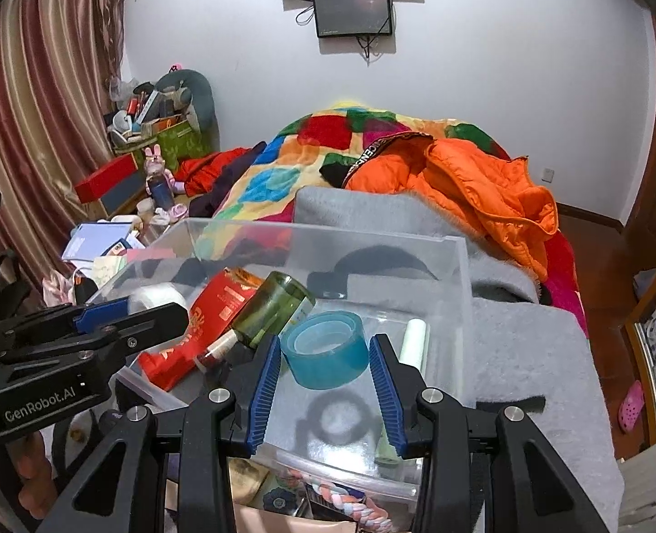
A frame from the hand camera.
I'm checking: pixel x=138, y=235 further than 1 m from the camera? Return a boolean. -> false
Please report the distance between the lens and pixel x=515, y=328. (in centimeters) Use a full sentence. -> Pixel x=515, y=328 lies at roughly 19.5 cm from the camera.
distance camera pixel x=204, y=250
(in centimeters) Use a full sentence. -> Seen from the camera, pixel x=204, y=250 lies at a depth of 27.0 cm.
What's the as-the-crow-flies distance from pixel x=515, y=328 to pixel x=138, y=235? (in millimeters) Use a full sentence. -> distance from pixel x=515, y=328 to pixel x=138, y=235 is roughly 972 mm
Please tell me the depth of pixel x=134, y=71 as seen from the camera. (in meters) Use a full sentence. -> Pixel x=134, y=71 is at a depth of 1.357 m.
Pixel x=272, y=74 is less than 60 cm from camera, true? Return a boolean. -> false
